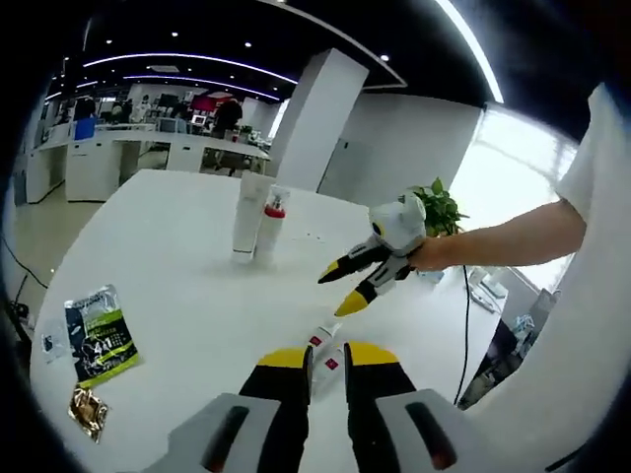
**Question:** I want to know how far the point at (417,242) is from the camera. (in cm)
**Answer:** The point at (417,242) sits about 28.7 centimetres away.

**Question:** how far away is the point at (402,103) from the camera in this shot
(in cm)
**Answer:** About 248.2 centimetres.

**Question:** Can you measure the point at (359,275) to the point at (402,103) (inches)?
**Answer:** 127.3 inches

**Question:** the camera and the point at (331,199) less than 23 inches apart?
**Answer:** nope

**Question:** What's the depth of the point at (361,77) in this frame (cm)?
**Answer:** The point at (361,77) sits about 213.6 centimetres away.

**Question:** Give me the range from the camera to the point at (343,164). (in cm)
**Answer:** Looks like 335.5 centimetres.

